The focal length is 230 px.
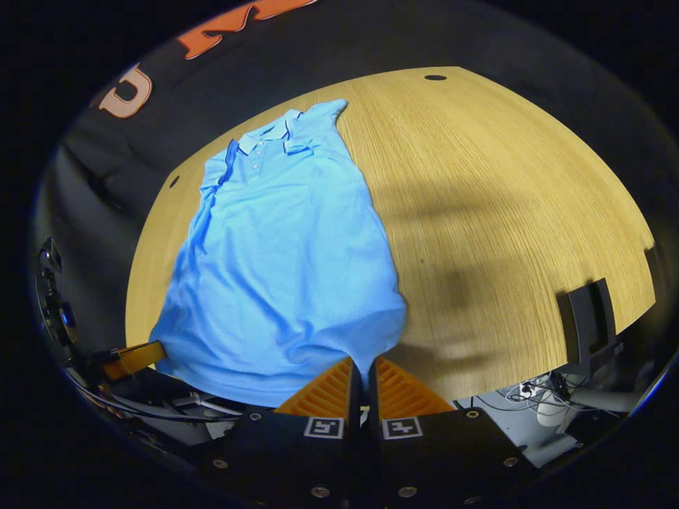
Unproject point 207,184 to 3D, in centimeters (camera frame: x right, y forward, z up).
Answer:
(-25.4, 36.0, 15.2)

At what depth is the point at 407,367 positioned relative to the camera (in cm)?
15.3

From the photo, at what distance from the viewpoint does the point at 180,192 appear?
0.490 metres

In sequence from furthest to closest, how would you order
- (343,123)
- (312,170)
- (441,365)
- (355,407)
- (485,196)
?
(343,123) → (312,170) → (485,196) → (441,365) → (355,407)

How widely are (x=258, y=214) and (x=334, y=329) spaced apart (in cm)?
19.9

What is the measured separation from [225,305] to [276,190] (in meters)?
0.184

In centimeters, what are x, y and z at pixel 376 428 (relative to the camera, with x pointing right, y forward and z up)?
(1.2, 6.1, -7.5)

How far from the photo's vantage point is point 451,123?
245mm

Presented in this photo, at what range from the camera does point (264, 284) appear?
0.234m

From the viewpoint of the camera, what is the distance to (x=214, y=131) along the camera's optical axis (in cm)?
55.4

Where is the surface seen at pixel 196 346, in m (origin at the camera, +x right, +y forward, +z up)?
(-0.191, 0.230, -0.132)

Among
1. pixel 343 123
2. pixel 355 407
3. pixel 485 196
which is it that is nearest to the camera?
pixel 355 407

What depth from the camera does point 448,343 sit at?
0.149 meters

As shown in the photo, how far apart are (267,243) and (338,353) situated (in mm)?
164

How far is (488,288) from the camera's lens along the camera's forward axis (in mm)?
154

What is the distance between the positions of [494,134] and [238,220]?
0.384m

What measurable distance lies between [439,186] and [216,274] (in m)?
0.293

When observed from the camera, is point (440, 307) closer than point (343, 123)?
Yes

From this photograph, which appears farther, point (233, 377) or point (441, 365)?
point (233, 377)

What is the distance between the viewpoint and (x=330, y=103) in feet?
1.201

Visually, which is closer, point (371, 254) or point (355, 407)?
point (355, 407)

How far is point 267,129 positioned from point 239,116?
0.243m

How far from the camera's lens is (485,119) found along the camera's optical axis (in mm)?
228
